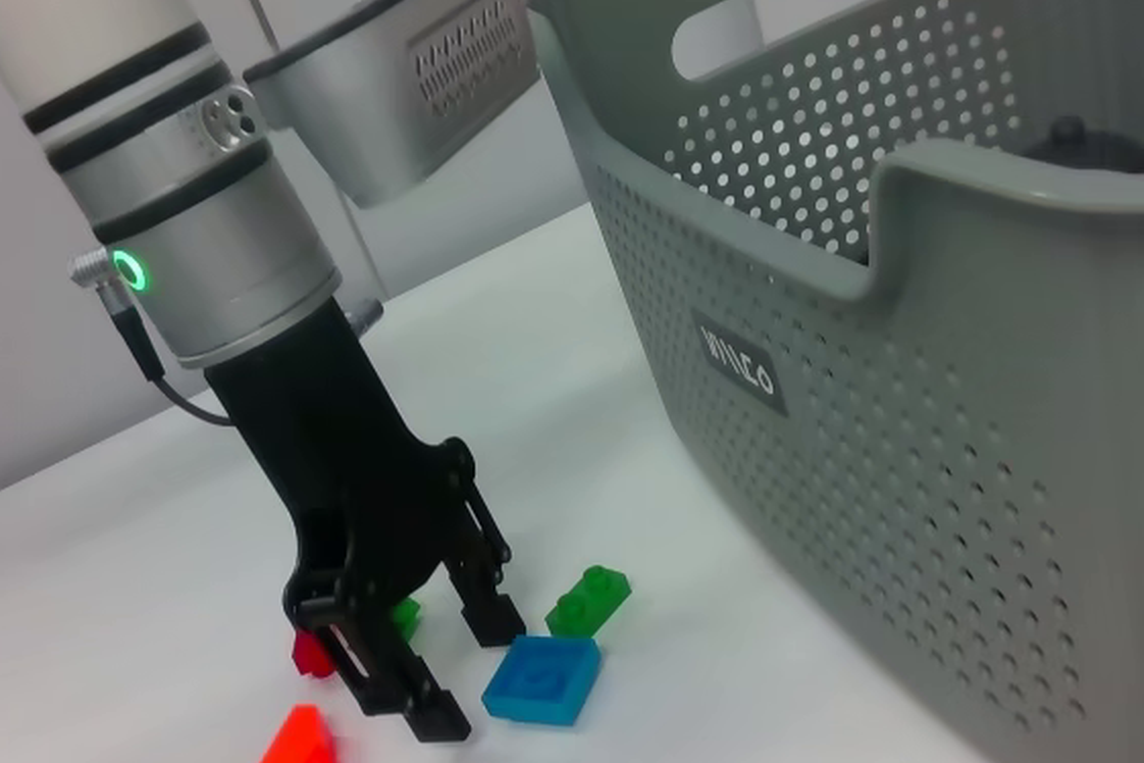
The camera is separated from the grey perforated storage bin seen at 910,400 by 27cm.
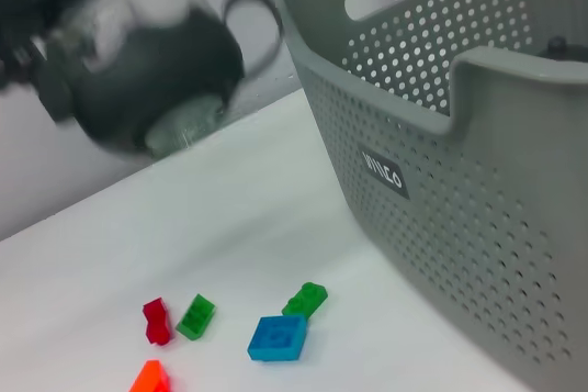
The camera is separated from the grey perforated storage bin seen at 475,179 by 27cm.
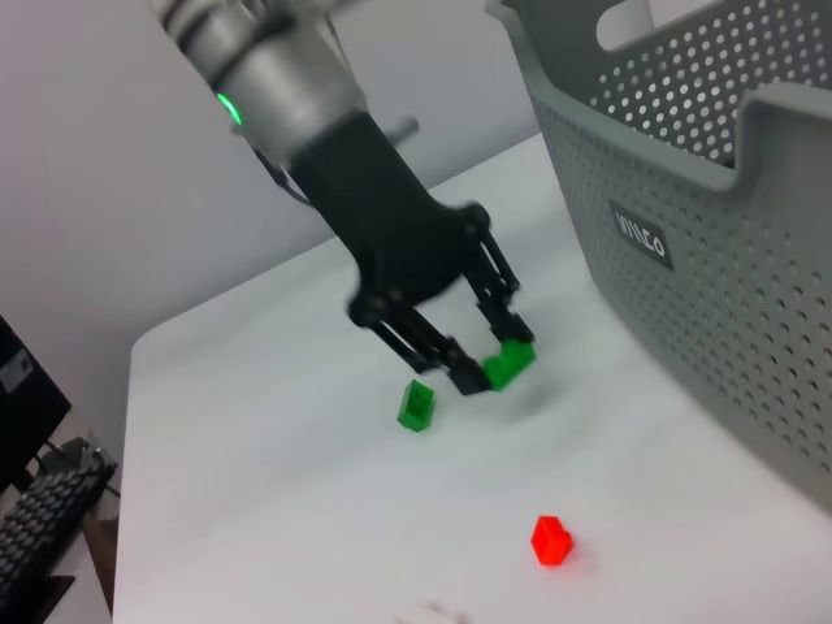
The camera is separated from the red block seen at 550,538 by 36cm.
